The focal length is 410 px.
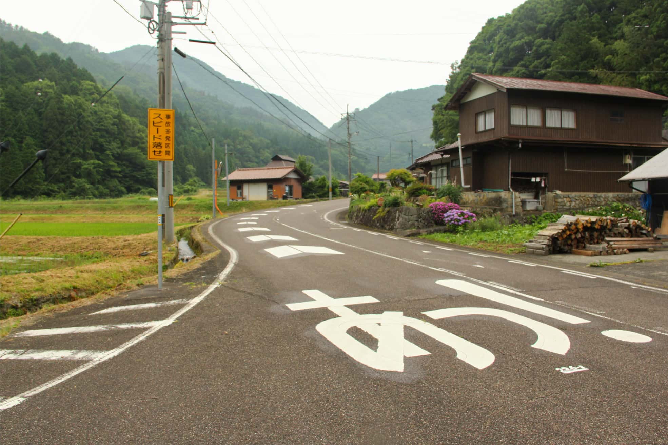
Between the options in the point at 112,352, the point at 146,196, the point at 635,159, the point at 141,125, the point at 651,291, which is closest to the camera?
the point at 112,352

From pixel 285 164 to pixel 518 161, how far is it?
57558mm

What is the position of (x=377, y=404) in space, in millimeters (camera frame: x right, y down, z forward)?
(329, 1362, 3057)

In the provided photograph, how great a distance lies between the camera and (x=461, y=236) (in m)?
16.7

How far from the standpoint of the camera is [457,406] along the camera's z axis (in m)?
3.02

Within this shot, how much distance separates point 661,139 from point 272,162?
61423 mm

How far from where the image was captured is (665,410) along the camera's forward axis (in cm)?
293

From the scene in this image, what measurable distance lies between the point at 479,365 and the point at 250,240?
1283cm

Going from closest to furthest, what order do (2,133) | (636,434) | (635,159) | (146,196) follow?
(636,434) < (635,159) < (2,133) < (146,196)

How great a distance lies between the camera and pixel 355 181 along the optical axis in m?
33.5

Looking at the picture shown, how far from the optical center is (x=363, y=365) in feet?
12.4

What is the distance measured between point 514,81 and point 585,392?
2191 cm

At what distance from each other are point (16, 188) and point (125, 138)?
96.8ft

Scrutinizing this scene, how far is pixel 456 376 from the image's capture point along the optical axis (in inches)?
139

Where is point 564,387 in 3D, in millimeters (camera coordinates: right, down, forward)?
(1870, 1337, 3309)

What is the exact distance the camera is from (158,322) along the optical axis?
5426 millimetres

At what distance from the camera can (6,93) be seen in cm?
4784

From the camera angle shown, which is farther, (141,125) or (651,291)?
(141,125)

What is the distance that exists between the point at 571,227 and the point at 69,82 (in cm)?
7508

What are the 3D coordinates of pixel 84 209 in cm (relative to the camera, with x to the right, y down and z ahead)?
(-2448, -128, 4006)

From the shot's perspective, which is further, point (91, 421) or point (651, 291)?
point (651, 291)

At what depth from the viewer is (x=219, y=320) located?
5.44 metres

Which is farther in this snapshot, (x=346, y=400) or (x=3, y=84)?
(x=3, y=84)
